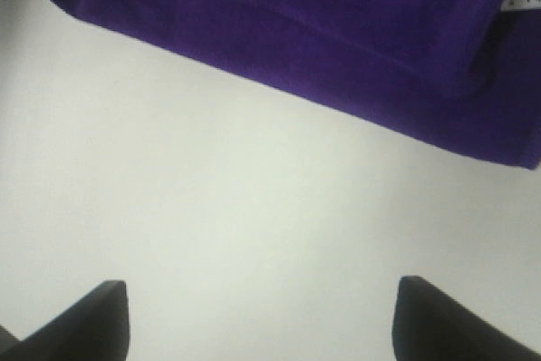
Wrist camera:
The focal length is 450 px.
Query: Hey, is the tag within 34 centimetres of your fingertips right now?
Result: Yes.
